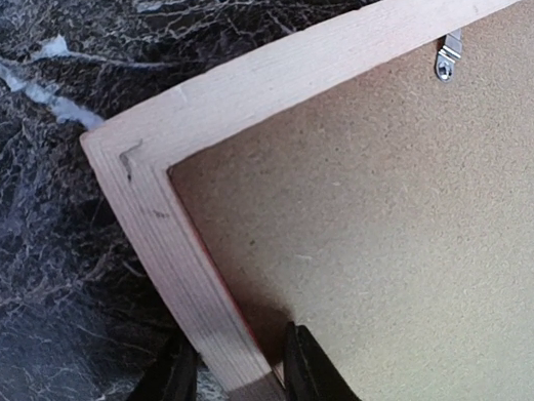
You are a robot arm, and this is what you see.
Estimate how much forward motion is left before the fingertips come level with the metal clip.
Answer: 44 mm forward.
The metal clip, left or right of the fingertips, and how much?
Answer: Roughly 71 mm right for the metal clip.
